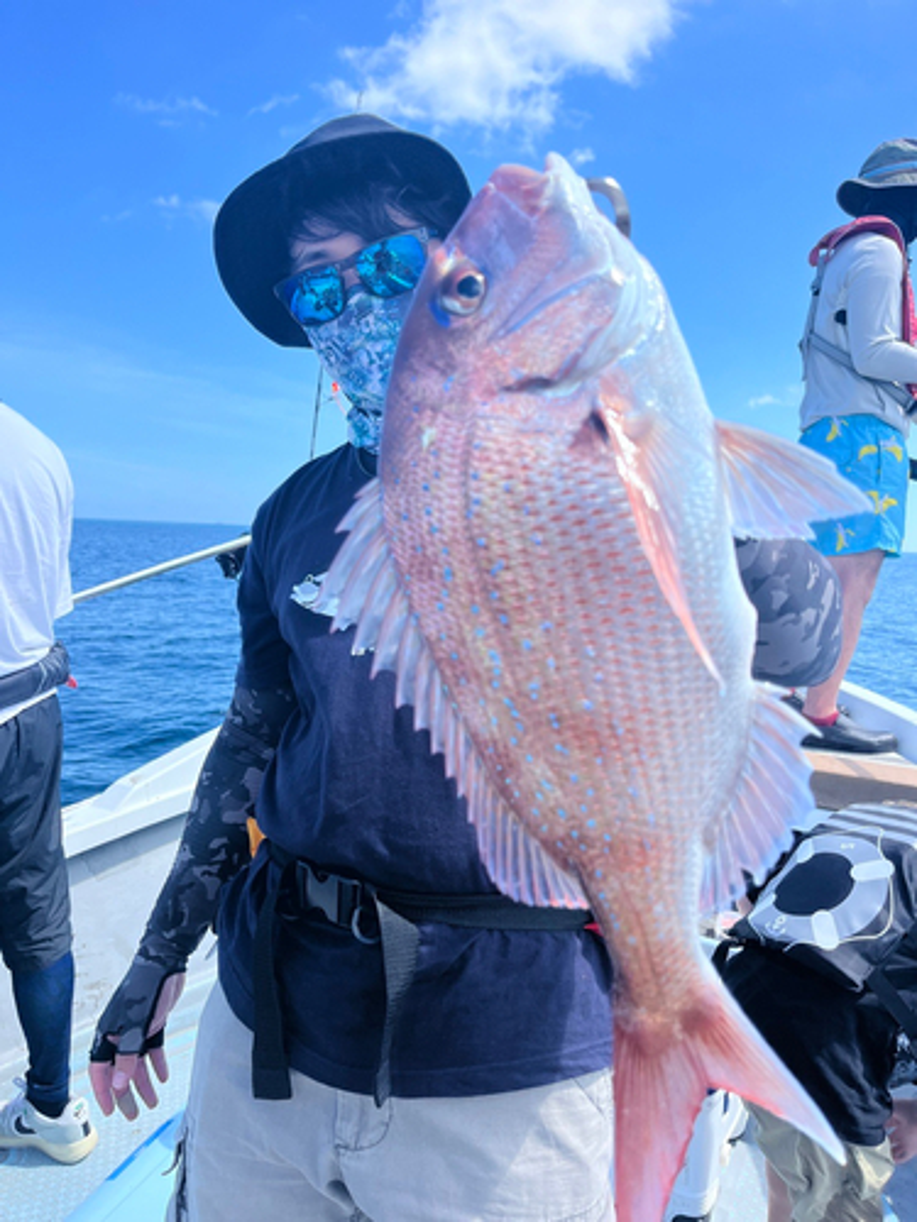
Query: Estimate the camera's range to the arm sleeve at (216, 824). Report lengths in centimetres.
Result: 103.4 centimetres
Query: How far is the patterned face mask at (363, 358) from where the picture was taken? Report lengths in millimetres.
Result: 894 millimetres
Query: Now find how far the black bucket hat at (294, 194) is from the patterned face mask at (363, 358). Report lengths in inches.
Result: 7.7 inches
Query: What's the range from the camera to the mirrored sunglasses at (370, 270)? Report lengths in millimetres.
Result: 894 millimetres
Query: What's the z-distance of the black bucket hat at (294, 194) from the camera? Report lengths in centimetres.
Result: 95.5 centimetres
